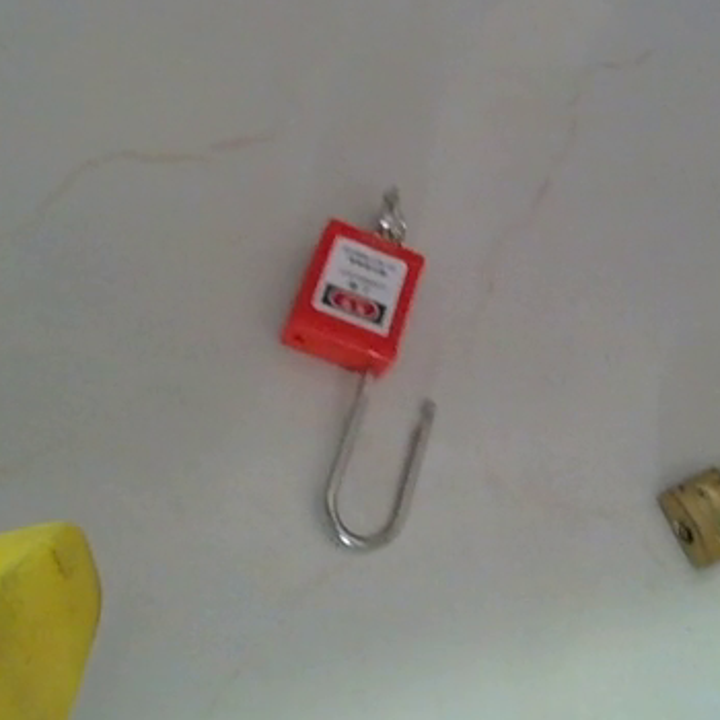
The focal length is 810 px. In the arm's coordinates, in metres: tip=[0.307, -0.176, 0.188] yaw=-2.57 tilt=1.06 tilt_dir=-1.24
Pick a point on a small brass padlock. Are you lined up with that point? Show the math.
Small brass padlock: at (714, 525)
Spot straight below the gripper: (232, 685)
Offset right in the picture: about 0.165 m
Offset up in the picture: about 0.055 m
Picture right, in the arm's axes = (cos(yaw), sin(yaw)) = (cos(-2.57), sin(-2.57)) = (-0.841, -0.541)
Picture up, in the arm's axes = (-sin(yaw), cos(yaw)) = (0.541, -0.841)
Move = offset right * picture right + offset up * picture up = 0.165 * (-0.841, -0.541) + 0.055 * (0.541, -0.841) = (-0.109, -0.136) m
Target = tip + move = (0.307, -0.176) + (-0.109, -0.136) = (0.198, -0.312) m
Distance to move = sqrt((-0.109)^2 + (-0.136)^2) = 0.174 m
Lined up (within 0.02 m)? 0.174 >= 0.02, so no
